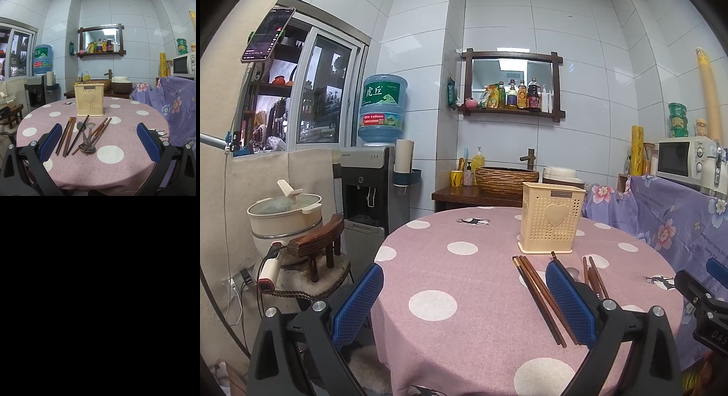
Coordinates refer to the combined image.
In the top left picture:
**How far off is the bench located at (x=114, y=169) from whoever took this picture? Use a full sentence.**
From where the picture was taken, the bench located at (x=114, y=169) is about 6.4 in away.

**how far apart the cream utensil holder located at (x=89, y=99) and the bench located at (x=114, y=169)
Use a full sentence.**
As the crow flies, the cream utensil holder located at (x=89, y=99) to the bench located at (x=114, y=169) is 12.8 in.

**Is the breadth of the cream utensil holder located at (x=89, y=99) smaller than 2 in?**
nope

